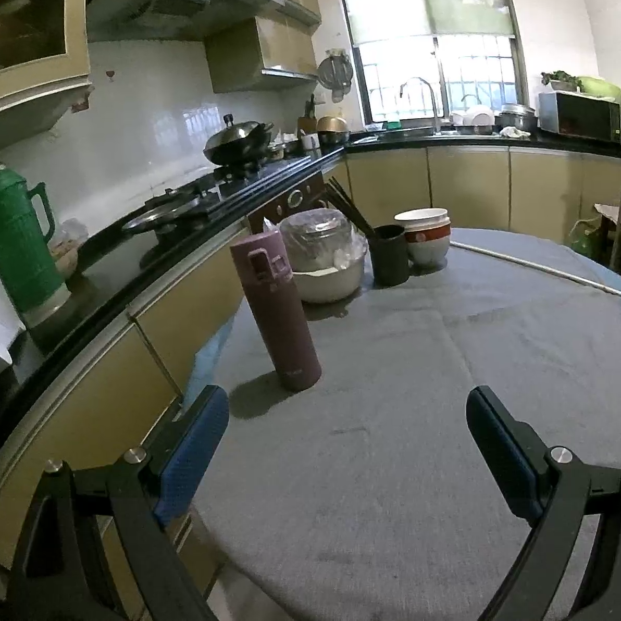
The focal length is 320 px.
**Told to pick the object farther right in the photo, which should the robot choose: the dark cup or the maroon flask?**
The dark cup.

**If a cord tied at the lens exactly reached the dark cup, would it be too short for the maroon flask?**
No.

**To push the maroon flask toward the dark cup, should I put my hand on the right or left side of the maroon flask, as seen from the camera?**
Left.

